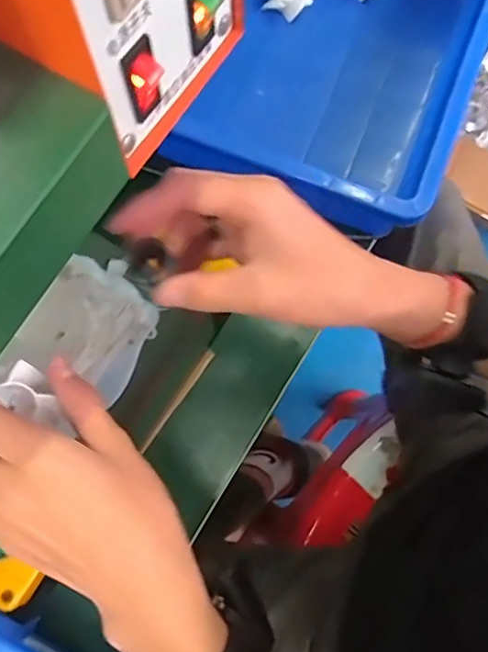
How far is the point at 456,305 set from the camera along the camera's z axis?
32.1 cm

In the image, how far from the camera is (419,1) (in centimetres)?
51.9

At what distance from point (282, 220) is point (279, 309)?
44mm

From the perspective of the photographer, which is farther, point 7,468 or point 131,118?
point 7,468

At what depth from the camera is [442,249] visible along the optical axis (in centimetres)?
56.7

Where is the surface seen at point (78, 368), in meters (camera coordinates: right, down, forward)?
(-0.108, 0.028, 0.368)

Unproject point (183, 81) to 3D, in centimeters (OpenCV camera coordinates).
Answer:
(-2.3, -9.5, 22.3)

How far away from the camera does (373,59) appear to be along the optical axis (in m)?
0.510

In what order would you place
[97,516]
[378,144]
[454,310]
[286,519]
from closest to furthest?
[97,516], [454,310], [378,144], [286,519]

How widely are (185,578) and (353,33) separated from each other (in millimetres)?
471

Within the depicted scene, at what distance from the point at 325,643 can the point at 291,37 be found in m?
0.552

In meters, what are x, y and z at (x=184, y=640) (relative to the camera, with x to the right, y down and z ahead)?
(-0.029, 0.152, 0.269)

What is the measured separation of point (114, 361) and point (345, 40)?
1.170 ft

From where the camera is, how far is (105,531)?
26.0 cm

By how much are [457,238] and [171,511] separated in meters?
0.426

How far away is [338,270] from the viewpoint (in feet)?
0.940

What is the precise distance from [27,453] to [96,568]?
64 millimetres

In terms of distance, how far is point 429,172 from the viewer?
1.284ft

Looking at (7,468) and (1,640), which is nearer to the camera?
(7,468)

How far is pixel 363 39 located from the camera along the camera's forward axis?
51.2 cm

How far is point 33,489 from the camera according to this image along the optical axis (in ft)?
0.839

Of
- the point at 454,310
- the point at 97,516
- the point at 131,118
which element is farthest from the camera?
the point at 454,310

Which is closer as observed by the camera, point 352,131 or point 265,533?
point 352,131
